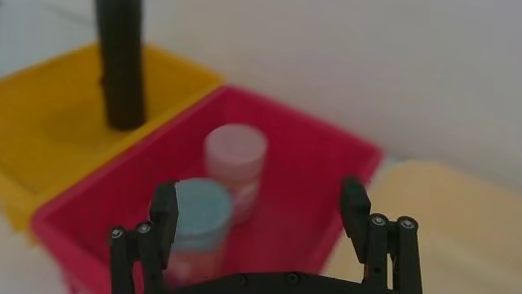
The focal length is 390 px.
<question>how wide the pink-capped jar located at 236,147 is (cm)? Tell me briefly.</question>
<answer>The span of the pink-capped jar located at 236,147 from edge to edge is 4.4 centimetres.</answer>
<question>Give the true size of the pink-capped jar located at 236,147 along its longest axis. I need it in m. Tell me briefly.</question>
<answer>From one end to the other, the pink-capped jar located at 236,147 is roughly 0.088 metres.</answer>
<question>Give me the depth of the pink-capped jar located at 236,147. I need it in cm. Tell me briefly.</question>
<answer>The range from the camera to the pink-capped jar located at 236,147 is 32.4 centimetres.</answer>
